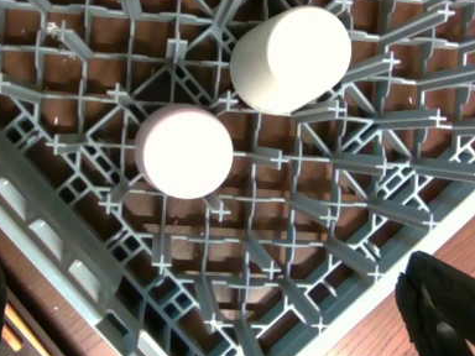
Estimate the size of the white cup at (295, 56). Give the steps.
Physical span ≈ 8.9 cm
Endpoints: (238, 91), (344, 27)
Apparent span = √((344 − 238)² + (91 − 27)²) = 124 px
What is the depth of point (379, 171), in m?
0.321
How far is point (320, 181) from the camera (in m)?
0.362
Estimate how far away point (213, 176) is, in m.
0.253
